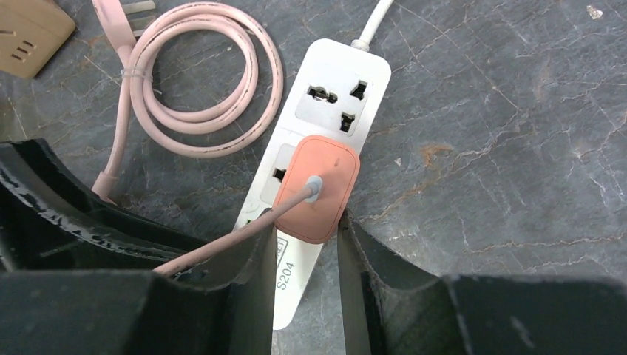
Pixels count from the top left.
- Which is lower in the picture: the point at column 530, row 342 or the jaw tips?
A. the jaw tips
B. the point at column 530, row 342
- B
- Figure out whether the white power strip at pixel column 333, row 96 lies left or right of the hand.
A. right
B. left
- A
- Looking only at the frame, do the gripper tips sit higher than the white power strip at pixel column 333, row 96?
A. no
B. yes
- A
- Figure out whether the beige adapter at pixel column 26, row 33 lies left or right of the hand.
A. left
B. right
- A
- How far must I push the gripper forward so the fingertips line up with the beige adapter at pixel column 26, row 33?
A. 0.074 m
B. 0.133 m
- B
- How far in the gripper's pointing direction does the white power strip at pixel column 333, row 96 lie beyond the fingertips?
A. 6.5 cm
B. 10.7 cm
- A
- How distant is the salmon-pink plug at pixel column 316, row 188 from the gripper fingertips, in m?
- 0.019 m
